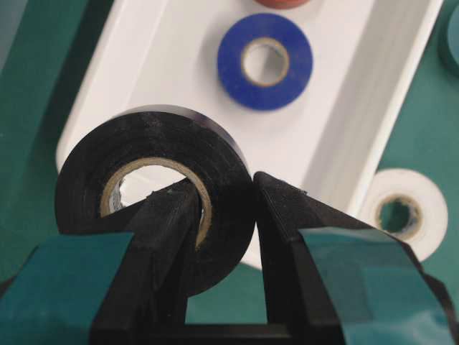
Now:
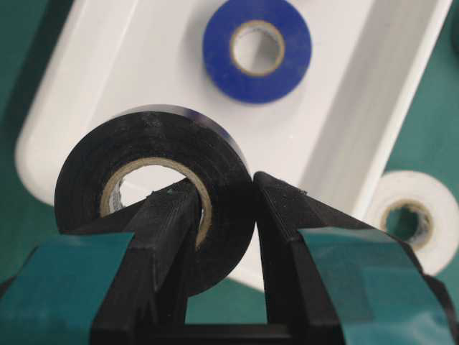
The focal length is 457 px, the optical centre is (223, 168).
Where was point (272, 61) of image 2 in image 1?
[278, 73]
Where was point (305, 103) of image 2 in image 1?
[308, 109]
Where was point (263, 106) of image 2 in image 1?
[270, 113]
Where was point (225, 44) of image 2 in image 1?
[236, 59]
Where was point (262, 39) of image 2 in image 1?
[269, 54]
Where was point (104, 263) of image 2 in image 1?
on the gripper
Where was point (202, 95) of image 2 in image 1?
[216, 104]
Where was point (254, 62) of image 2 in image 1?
[263, 74]
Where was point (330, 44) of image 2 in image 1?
[329, 58]
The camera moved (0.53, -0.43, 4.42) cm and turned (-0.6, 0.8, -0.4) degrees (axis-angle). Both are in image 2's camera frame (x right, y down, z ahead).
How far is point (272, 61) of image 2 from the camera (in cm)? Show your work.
Same point in image 1: (278, 73)
Lens distortion: small
Corrected for the turn = (278, 73) rotated by (0.6, -0.8, 0.4) degrees = (272, 69)
Shift in y = 69 - 61 = 8 px, too small to triangulate
Depth by eye ≈ 32.8 cm
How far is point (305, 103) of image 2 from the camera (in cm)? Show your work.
Same point in image 1: (308, 109)
Lens distortion: small
Corrected for the turn = (308, 109) rotated by (0.6, -0.8, 0.4) degrees = (302, 105)
Shift in x = 302 - 305 = -3 px, too small to triangulate
Depth by eye ≈ 33.8 cm
